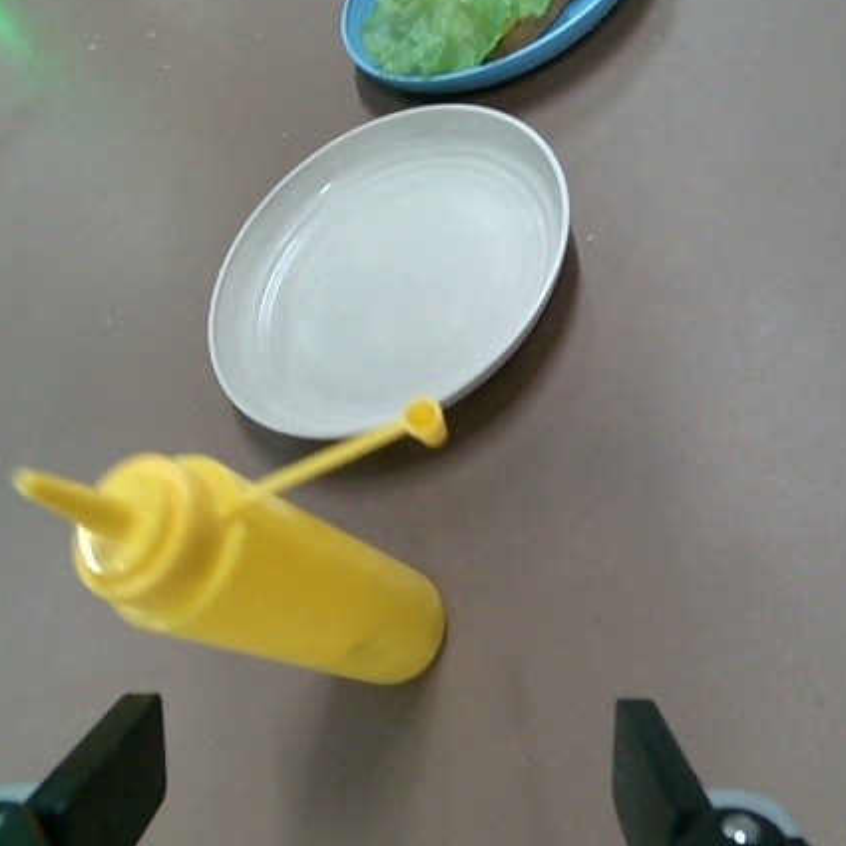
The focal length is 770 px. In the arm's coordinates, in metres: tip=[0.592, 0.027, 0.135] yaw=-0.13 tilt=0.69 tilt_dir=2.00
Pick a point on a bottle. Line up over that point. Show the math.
Bottle: at (263, 578)
Spot straight below the gripper: (565, 751)
Gap right in the image ≈ -0.046 m
Gap up in the image ≈ 0.038 m
Image right, in the arm's axes = (cos(yaw), sin(yaw)) = (cos(-0.13), sin(-0.13)) = (0.992, -0.130)
Image up, in the arm's axes = (-sin(yaw), cos(yaw)) = (0.130, 0.992)
Move = gap right × image right + gap up × image up = -0.046 × (0.992, -0.130) + 0.038 × (0.130, 0.992) = (-0.041, 0.044) m
Goal = tip + move = (0.592, 0.027) + (-0.041, 0.044) = (0.551, 0.071) m
Distance to move = √((-0.041)² + 0.044²) = 0.060 m
Lined up to begin with (within 0.02 m)? 0.060 ≥ 0.02, so no
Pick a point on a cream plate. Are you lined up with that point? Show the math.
Cream plate: at (397, 269)
Spot straight below the gripper: (565, 751)
Gap right in the image ≈ -0.070 m
Gap up in the image ≈ 0.236 m
Image right, in the arm's axes = (cos(yaw), sin(yaw)) = (cos(-0.13), sin(-0.13)) = (0.992, -0.130)
Image up, in the arm's axes = (-sin(yaw), cos(yaw)) = (0.130, 0.992)
Move = gap right × image right + gap up × image up = -0.070 × (0.992, -0.130) + 0.236 × (0.130, 0.992) = (-0.039, 0.243) m
Goal = tip + move = (0.592, 0.027) + (-0.039, 0.243) = (0.553, 0.270) m
Distance to move = √((-0.039)² + 0.243²) = 0.246 m
Lined up (within 0.02 m)? 0.246 ≥ 0.02, so no
